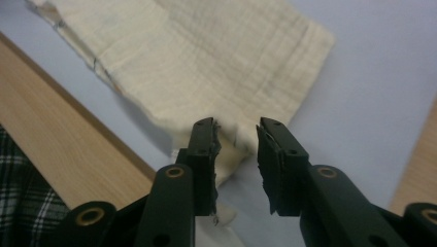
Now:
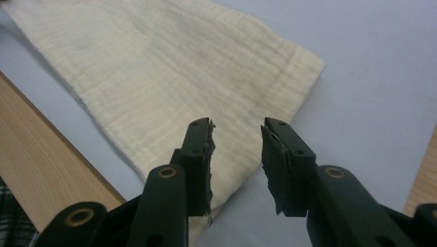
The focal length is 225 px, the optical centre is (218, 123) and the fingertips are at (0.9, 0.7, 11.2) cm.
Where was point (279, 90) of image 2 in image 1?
[296, 62]
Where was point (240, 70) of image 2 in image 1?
[258, 39]
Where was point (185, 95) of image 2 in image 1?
[202, 67]
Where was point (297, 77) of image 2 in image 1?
[312, 50]
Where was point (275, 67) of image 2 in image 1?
[292, 39]
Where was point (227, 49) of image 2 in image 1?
[243, 17]
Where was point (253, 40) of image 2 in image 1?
[270, 10]
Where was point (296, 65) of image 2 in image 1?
[311, 38]
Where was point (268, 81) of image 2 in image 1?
[286, 53]
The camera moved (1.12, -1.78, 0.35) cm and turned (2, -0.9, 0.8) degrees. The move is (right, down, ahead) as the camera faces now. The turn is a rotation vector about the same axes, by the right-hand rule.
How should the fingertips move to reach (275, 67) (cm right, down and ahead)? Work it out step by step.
Same point in image 1: (292, 39)
Lens distortion: small
With the camera's turn undone = (292, 39) rotated by (-2, 0.9, -0.8) degrees = (294, 46)
Disparity in y = 46 - 67 = -21 px
Pixels from centre = 46 - 123 = -77 px
Depth = (focal length * move down - pixels from centre * move ahead) / disparity = (225 * (-1.78) - (-77) * 0.35) / (-21) = (-400.5 - (-26.95)) / (-21) = -373.55 / (-21) = 17.8 cm
Right of the camera = (x - centre x) * depth / focal length = (275 - 218) * 17.8 / 225 = 4.5 cm
Down from the camera = (y - centre y) * depth / focal length = (67 - 123) * 17.8 / 225 = -4.4 cm
From the fingertips = (right, down, depth) - fingertips = (4.5, -4.4, 17.8) - (0.9, 0.7, 11.2) = (3.6, -5.1, 6.6) cm
Would the fingertips close on that exact spot? no
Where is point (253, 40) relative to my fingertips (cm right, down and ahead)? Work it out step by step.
Same point in image 1: (270, 10)
Lens distortion: small, but there's too little parallax to triangulate reliably
Estimated depth: about 17.7 cm
Right of the camera = (x - centre x) * depth / focal length = (253 - 218) * 17.7 / 225 = 2.8 cm
Down from the camera = (y - centre y) * depth / focal length = (40 - 123) * 17.7 / 225 = -6.5 cm
From the fingertips = (right, down, depth) - fingertips = (2.8, -6.5, 17.7) - (0.9, 0.7, 11.2) = (1.9, -7.2, 6.5) cm
Would the fingertips close on that exact spot? no
